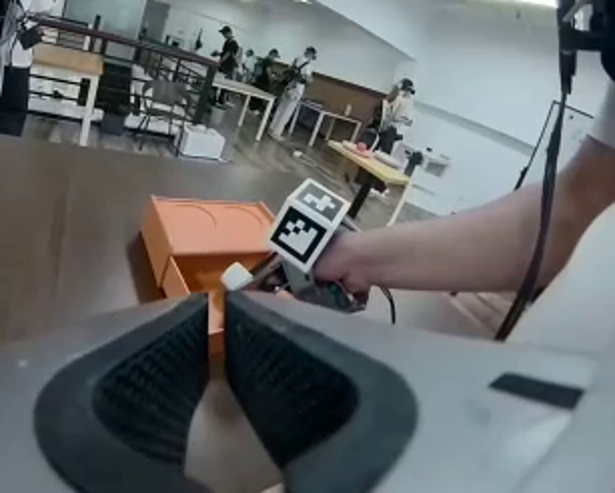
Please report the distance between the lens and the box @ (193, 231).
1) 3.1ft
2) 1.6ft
2
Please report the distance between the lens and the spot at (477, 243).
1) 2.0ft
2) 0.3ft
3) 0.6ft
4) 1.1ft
4
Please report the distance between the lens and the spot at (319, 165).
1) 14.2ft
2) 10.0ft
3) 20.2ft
1
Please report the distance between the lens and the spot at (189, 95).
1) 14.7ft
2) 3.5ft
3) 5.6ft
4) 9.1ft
4
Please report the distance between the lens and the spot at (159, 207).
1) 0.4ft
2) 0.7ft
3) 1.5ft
3
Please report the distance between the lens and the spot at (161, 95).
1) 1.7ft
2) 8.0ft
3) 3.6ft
2
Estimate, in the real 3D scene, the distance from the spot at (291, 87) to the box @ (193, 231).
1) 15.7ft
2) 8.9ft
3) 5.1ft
1
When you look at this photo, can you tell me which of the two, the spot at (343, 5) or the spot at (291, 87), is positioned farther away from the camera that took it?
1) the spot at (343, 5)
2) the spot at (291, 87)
2
